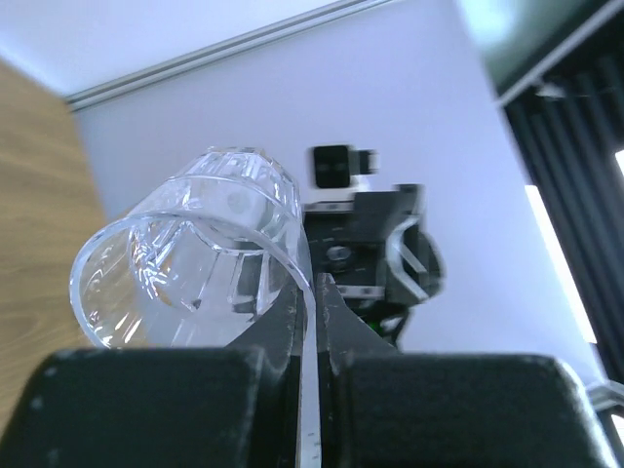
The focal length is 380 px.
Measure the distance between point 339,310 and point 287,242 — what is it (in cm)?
3.6

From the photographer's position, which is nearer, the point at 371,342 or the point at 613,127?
the point at 371,342

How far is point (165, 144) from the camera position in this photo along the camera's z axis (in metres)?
0.896

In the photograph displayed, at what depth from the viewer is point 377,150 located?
0.876 metres

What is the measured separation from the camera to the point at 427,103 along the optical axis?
0.878 meters

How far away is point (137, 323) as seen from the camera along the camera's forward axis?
0.496ft

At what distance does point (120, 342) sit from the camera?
0.142 meters

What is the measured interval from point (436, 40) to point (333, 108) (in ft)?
0.951

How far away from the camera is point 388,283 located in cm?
26.3

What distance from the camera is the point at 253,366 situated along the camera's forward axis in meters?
0.036

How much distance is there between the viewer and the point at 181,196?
0.419 ft

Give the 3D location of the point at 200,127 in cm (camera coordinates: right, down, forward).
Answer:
(-26.1, -24.9, 89.8)

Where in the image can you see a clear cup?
[196,257]

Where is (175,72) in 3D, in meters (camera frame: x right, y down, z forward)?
(-0.319, -0.375, 0.892)

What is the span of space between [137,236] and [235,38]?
0.868 m

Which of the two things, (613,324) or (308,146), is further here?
(613,324)

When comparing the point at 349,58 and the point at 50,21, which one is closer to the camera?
the point at 50,21

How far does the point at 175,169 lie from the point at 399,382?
0.933 m
